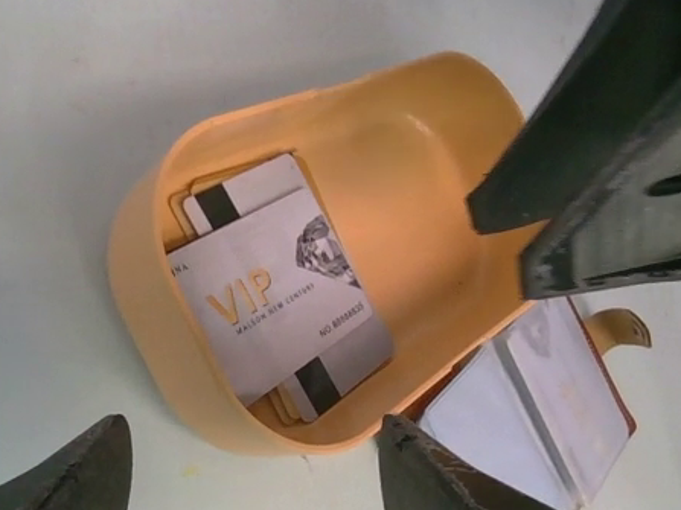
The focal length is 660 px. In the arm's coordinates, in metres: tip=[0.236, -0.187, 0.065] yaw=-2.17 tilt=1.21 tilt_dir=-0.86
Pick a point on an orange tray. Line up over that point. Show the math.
Orange tray: pixel (398, 137)
Going straight down, the gripper lands at: (143, 453)
Error right in the image ~ 0.107 m
Error up in the image ~ 0.140 m
Image right, in the arm's axes = (cos(yaw), sin(yaw)) = (cos(-2.17), sin(-2.17)) = (-0.564, -0.826)
Image up, in the arm's axes = (-sin(yaw), cos(yaw)) = (0.826, -0.564)
Move = error right * image right + error up * image up = 0.107 * (-0.564, -0.826) + 0.140 * (0.826, -0.564) = (0.055, -0.167) m
New position = tip + move = (0.236, -0.187) + (0.055, -0.167) = (0.291, -0.354) m
Length of the move = sqrt(0.055**2 + (-0.167)**2) = 0.176 m
Lined up to begin with (within 0.02 m)? 0.176 >= 0.02, so no
